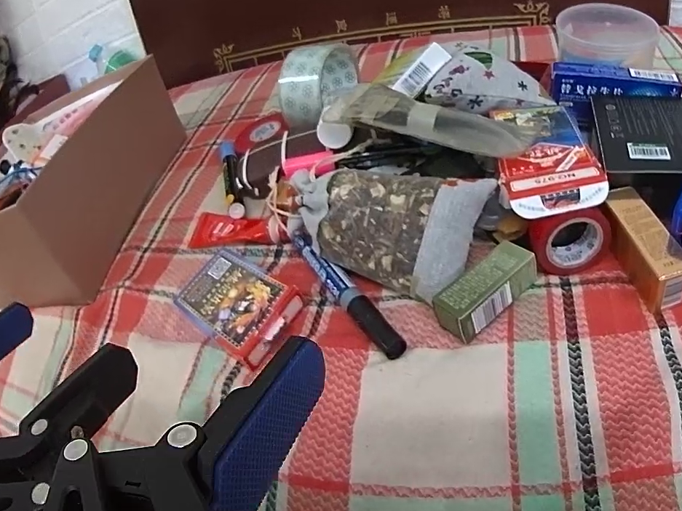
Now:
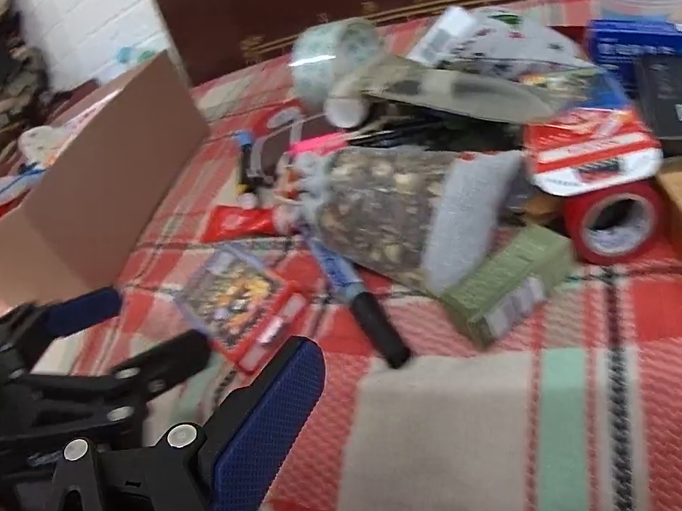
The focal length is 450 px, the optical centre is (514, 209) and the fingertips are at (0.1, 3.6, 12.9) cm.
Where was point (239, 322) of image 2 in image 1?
[244, 322]
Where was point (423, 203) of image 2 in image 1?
[415, 222]
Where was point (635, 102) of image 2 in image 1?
[587, 135]
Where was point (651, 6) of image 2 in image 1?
[608, 52]
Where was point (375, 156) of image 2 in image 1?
[371, 179]
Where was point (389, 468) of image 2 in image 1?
[393, 441]
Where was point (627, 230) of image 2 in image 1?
[581, 247]
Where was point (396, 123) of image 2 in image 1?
[377, 146]
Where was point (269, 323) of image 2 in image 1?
[272, 322]
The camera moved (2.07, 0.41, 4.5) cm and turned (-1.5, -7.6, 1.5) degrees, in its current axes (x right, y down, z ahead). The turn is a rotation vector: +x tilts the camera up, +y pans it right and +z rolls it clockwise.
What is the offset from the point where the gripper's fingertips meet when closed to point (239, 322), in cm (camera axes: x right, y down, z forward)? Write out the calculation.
Same point in image 1: (244, 322)
Lens distortion: large, but it mostly cancels out here
Without the rotation = (244, 322) rotated by (1.5, 7.6, -1.5) degrees = (324, 308)
Parallax in x = 324 - 239 = 85 px
Pixels from centre = 324 - 514 = -190 px
Depth = (focal length * move right - pixels from centre * move ahead) / parallax = (450 * 2.07 - (-190) * 4.5) / 85 = (931.5 - (-855)) / 85 = 1786.5 / 85 = 21.0 cm
Right of the camera: about -15.2 cm
Down from the camera: about 6.3 cm
Offset = (right, down, depth) - fingertips = (-15.2, 6.3, 21.0) - (0.1, 3.6, 12.9) = (-15.3, 2.7, 8.1) cm
Is that point where the fingertips would close? no
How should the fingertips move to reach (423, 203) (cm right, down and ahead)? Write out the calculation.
Same point in image 1: (415, 222)
Lens distortion: small
Without the rotation = (415, 222) rotated by (1.5, 7.6, -1.5) degrees = (476, 212)
Parallax in x = 476 - 423 = 53 px
Pixels from centre = 476 - 514 = -38 px
Depth = (focal length * move right - pixels from centre * move ahead) / parallax = (450 * 2.07 - (-38) * 4.5) / 53 = (931.5 - (-171)) / 53 = 1102.5 / 53 = 20.8 cm
Right of the camera = (x - centre x) * depth / focal length = (423 - 514) * 20.8 / 450 = -4.2 cm
Down from the camera = (y - centre y) * depth / focal length = (203 - 209) * 20.8 / 450 = -0.3 cm
Offset = (right, down, depth) - fingertips = (-4.2, -0.3, 20.8) - (0.1, 3.6, 12.9) = (-4.3, -3.9, 7.9) cm
Is that point where the fingertips would close? no
